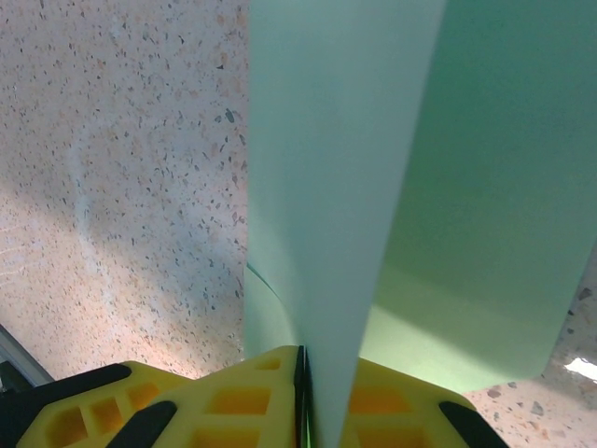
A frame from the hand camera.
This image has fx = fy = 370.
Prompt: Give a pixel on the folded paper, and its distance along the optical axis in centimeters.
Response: <326, 187>, 10.3 cm

